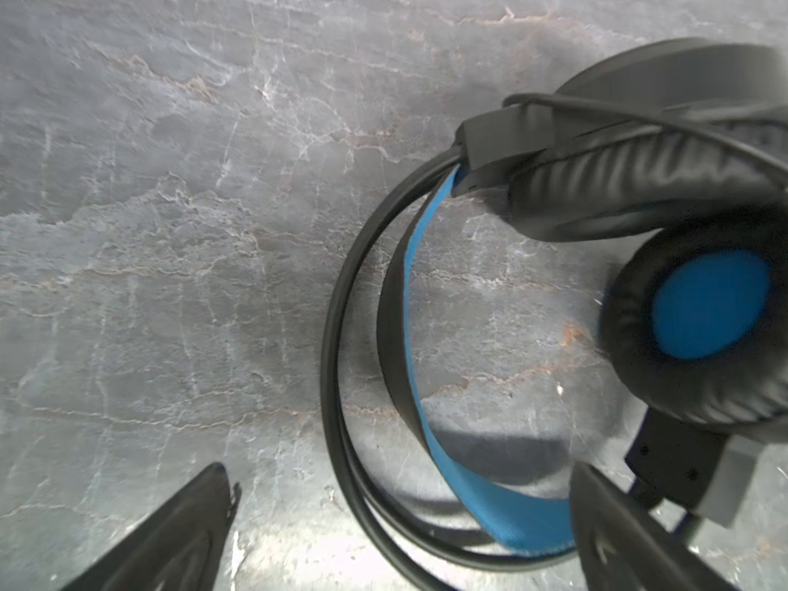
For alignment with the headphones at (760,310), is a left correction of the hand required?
no
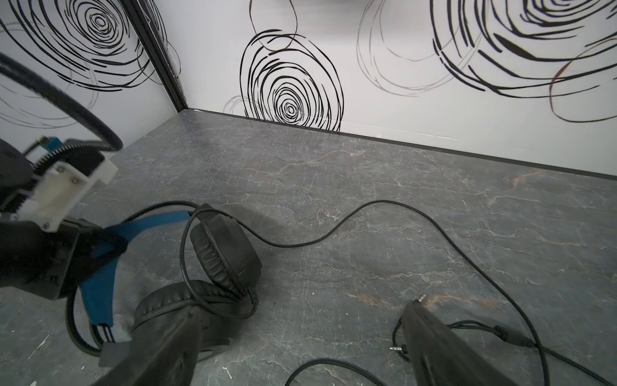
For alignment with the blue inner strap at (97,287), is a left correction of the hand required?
yes
